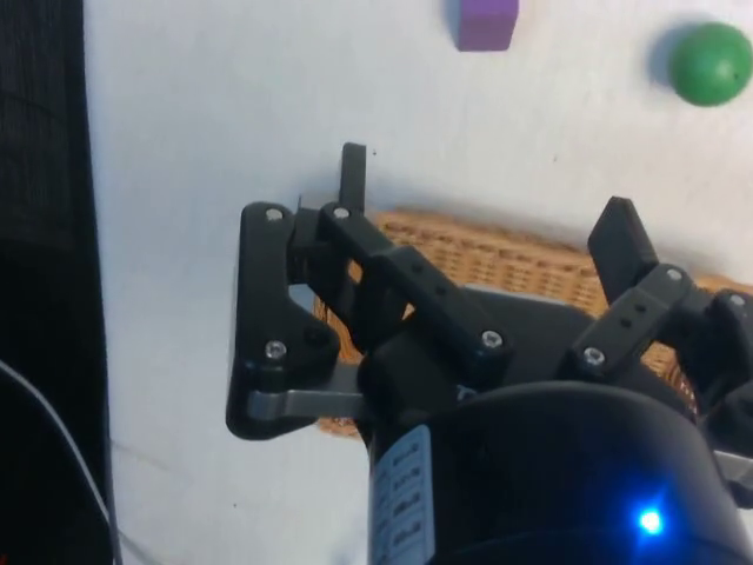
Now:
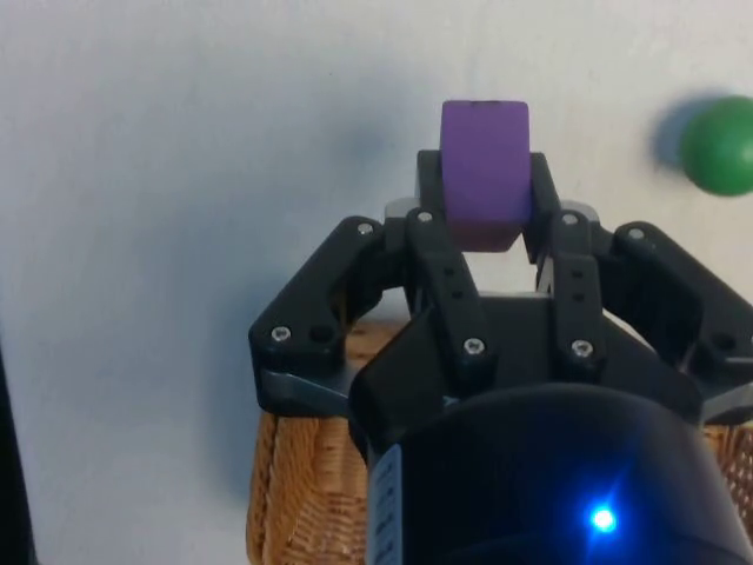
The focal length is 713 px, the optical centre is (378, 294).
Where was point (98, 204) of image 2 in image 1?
[186, 103]
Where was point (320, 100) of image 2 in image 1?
[376, 17]
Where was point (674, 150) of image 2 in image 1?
[664, 66]
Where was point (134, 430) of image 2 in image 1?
[202, 303]
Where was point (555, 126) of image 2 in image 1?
[569, 44]
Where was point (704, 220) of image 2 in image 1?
[687, 129]
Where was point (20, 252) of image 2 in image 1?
[118, 143]
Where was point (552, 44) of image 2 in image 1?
out of view
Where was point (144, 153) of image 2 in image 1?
[227, 60]
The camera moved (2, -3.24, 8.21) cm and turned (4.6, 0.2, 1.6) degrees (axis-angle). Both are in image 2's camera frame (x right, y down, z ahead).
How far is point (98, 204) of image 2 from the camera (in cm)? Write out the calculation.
Same point in image 1: (186, 103)
Lens distortion: small
Corrected for the turn = (186, 103) rotated by (-4.6, -0.2, -1.6) degrees = (182, 168)
Parallax in x = 182 - 98 = 84 px
Pixels from centre = 182 - 378 = -196 px
Depth = (focal length × move right - pixels from centre × move ahead) / parallax = (713 × 2 - (-196) × 8.21) / 84 = (1426 - (-1609.16)) / 84 = 3035.16 / 84 = 36.1 cm
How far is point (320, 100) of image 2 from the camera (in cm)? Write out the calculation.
Same point in image 1: (376, 17)
Lens distortion: small
Corrected for the turn = (376, 17) rotated by (-4.6, -0.2, -1.6) degrees = (367, 81)
Parallax in x = 367 - 320 = 47 px
Pixels from centre = 367 - 378 = -11 px
Depth = (focal length × move right - pixels from centre × move ahead) / parallax = (713 × 2 - (-11) × 8.21) / 47 = (1426 - (-90.31)) / 47 = 1516.31 / 47 = 32.3 cm
